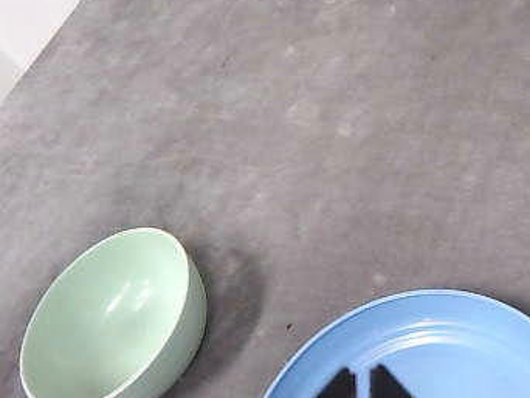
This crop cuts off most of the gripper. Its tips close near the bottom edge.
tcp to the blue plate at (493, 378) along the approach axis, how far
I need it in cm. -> 21.1
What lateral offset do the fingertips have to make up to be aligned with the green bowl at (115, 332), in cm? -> 18.3 to the left
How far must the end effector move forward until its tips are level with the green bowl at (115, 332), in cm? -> 35.6
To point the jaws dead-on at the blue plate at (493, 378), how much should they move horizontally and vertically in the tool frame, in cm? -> 7.1 to the right, then 14.0 down
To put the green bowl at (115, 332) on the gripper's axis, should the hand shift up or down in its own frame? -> down
